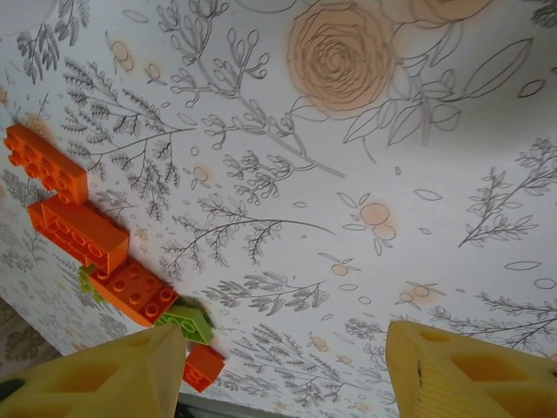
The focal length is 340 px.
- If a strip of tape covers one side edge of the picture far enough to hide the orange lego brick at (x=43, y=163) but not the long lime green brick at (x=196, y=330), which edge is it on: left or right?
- left
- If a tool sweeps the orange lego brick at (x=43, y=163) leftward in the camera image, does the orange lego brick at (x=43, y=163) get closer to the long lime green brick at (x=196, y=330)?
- no
